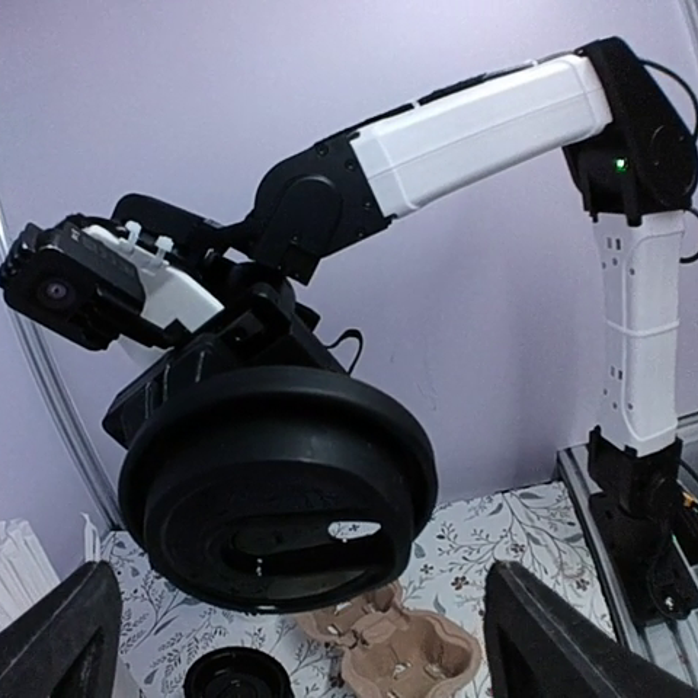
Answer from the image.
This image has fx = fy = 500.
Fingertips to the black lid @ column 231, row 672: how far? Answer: 36.5 cm
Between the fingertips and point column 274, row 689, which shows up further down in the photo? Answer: point column 274, row 689
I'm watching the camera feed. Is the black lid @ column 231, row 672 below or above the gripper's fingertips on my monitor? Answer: below
